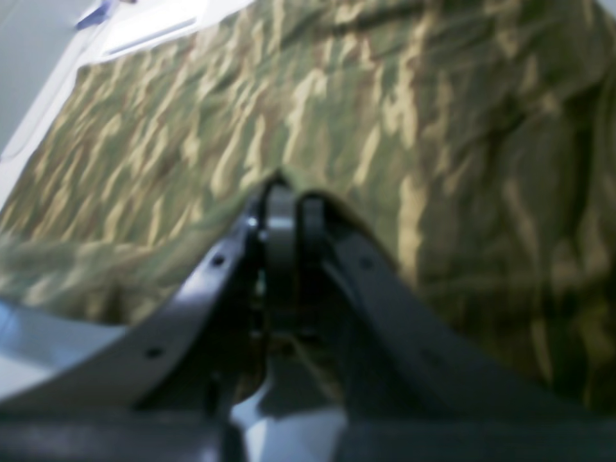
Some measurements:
Find the depth of the cloth located at (328, 116).
(1) 32 centimeters (2) 16 centimeters (3) 63 centimeters
-> (1) 32 centimeters
If I'm looking through this camera, how far away is the spot at pixel (24, 126)?
(1) 13 centimeters (2) 6 centimeters (3) 28 centimeters (4) 61 centimeters
-> (4) 61 centimeters
What's the 3D distance the cloth located at (328, 116) to the spot at pixel (174, 45)?
(1) 33 centimeters (2) 64 centimeters
-> (1) 33 centimeters
How far apart, point to point, are the spot at pixel (120, 190) and the spot at pixel (169, 117)?
(1) 23 centimeters (2) 11 centimeters (3) 5 centimeters (4) 2 centimeters
-> (2) 11 centimeters
As seen in the photo, which lies farther from the camera: the spot at pixel (169, 117) or the spot at pixel (481, 317)?
(1) the spot at pixel (169, 117) (2) the spot at pixel (481, 317)
-> (1) the spot at pixel (169, 117)
The spot at pixel (180, 94): more than 66 centimeters from the lens or not?
(1) Yes (2) No
-> (2) No
Quick one: depth of the spot at pixel (120, 190)?
(1) 40 centimeters (2) 59 centimeters (3) 27 centimeters (4) 88 centimeters
-> (1) 40 centimeters
